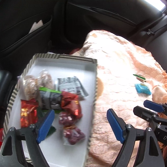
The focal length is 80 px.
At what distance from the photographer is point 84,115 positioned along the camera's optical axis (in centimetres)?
18.4

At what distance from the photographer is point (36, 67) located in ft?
0.809

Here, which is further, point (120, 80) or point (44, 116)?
point (120, 80)

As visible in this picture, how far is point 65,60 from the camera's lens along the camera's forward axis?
255 millimetres

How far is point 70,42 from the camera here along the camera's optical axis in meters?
0.678

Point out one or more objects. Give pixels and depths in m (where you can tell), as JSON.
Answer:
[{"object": "pocket", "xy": [17, 32]}, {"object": "red packet", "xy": [28, 113], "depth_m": 0.125}, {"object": "grey barcode packet", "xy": [71, 86], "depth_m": 0.200}, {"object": "black-and-green packet", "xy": [50, 99], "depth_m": 0.162}, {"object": "striped box", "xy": [63, 57], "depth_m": 0.248}]

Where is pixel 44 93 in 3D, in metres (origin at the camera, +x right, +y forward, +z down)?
(-0.091, 0.168, 0.021)

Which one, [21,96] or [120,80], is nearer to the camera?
[21,96]

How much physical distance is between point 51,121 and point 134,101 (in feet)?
0.781

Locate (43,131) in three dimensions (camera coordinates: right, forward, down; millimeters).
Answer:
(-43, 65, 51)

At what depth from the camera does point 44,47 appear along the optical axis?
1.381 feet

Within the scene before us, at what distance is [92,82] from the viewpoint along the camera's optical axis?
0.235 m

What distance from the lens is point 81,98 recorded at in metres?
0.208

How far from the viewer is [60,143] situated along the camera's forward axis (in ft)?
0.461

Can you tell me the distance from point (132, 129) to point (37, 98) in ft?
0.679

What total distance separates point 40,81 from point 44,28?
33.6 centimetres

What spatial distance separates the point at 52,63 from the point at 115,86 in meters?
0.227

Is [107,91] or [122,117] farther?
[107,91]
